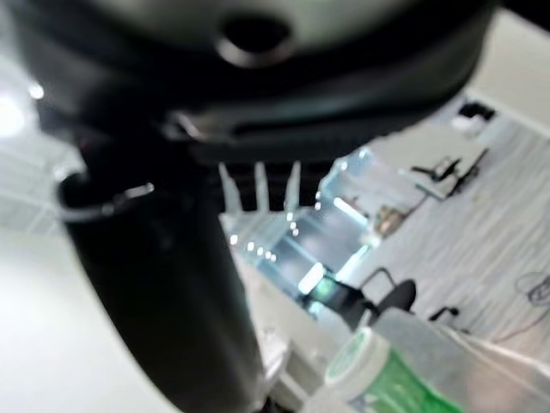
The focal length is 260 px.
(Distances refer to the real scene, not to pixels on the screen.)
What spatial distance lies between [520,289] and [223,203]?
210.0 cm

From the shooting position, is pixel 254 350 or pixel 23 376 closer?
pixel 254 350

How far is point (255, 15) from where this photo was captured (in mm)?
38

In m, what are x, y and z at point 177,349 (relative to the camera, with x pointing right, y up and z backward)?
(-0.028, -0.039, -0.076)

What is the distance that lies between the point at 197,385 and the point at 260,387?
31mm

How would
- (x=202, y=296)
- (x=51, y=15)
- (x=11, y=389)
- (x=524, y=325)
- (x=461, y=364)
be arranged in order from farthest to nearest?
(x=524, y=325) → (x=11, y=389) → (x=461, y=364) → (x=202, y=296) → (x=51, y=15)

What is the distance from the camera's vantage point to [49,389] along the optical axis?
1071 millimetres

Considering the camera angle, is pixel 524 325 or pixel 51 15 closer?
pixel 51 15

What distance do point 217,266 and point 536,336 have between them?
1.87 meters

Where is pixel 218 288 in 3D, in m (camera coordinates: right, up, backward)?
(-0.016, -0.021, -0.075)

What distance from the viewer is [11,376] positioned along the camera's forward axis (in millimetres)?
1043

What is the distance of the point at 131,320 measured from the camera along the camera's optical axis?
6.6 centimetres

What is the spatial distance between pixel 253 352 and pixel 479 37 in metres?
0.10

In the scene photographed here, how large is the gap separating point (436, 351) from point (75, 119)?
1.226ft

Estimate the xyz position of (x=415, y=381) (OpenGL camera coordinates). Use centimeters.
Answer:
(11.4, -13.6, -21.2)

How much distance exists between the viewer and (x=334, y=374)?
21.9 cm

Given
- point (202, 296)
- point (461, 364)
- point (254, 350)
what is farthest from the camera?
point (461, 364)

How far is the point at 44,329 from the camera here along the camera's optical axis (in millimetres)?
1297

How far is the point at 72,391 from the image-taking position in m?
1.10

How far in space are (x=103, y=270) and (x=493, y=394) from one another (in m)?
0.28

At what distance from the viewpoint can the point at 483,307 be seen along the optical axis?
1.65m

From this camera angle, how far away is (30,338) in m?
1.23

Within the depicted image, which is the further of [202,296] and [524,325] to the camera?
[524,325]
